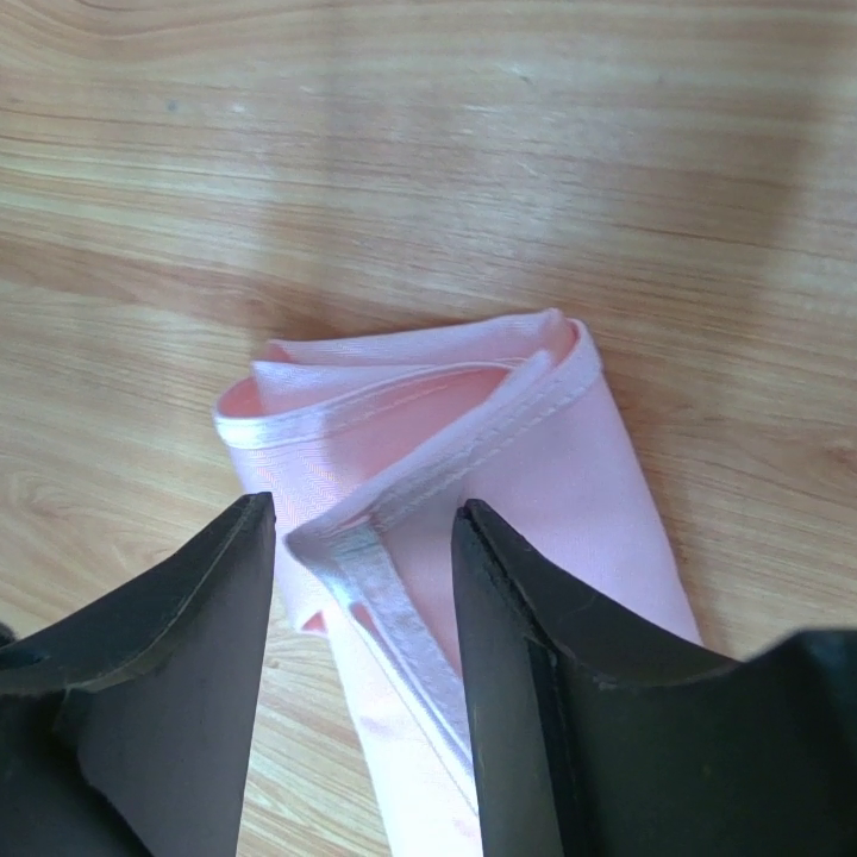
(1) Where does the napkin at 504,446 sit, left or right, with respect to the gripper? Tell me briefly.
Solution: The napkin at 504,446? right.
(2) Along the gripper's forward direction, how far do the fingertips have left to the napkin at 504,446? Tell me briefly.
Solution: Close to 0.008 meters.
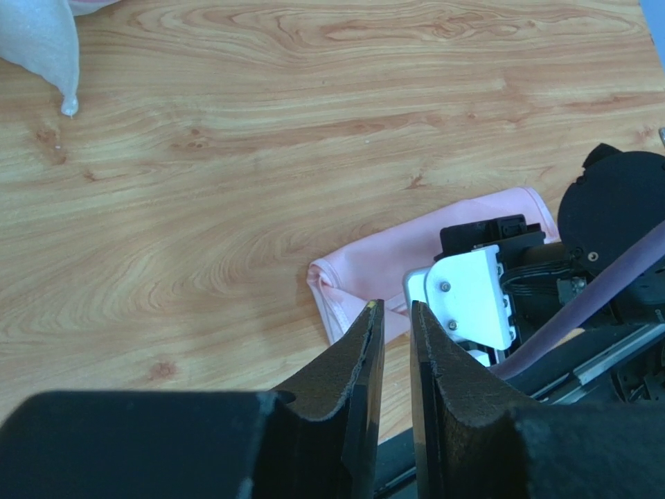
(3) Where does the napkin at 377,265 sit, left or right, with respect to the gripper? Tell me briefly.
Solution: The napkin at 377,265? left.
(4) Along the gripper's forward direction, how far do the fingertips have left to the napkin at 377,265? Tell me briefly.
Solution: Close to 0.155 meters.
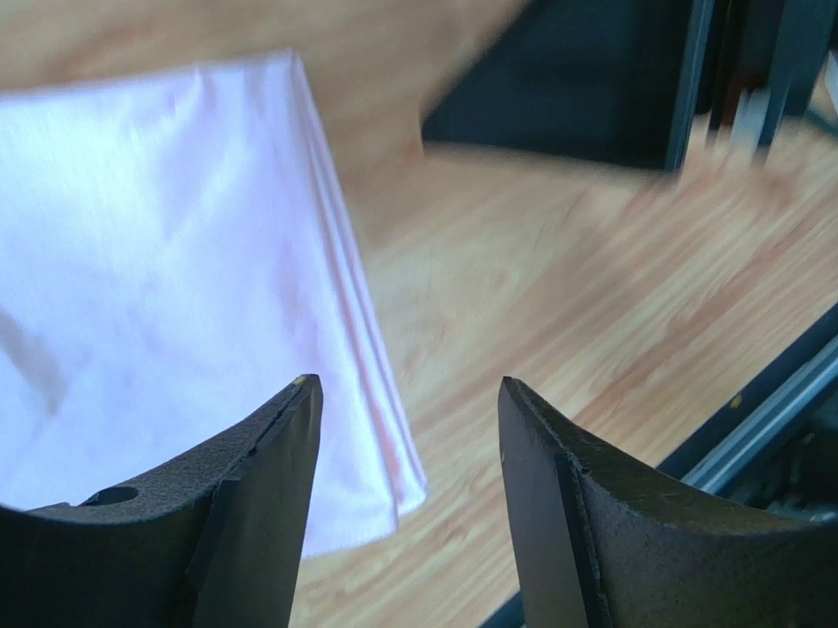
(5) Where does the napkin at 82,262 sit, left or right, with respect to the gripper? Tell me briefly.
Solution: The napkin at 82,262? left.
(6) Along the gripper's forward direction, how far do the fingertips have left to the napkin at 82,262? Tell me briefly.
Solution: Close to 0.101 meters.
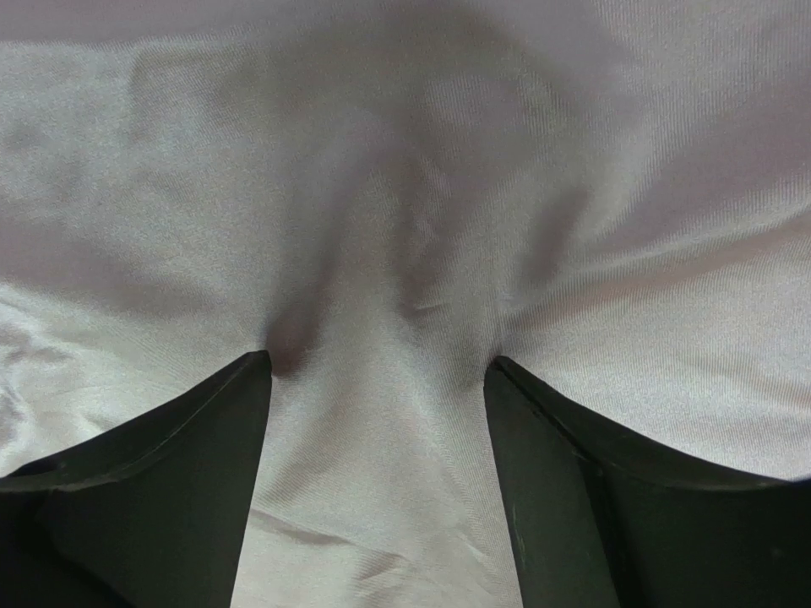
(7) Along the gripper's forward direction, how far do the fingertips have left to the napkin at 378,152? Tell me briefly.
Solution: Close to 0.022 meters.
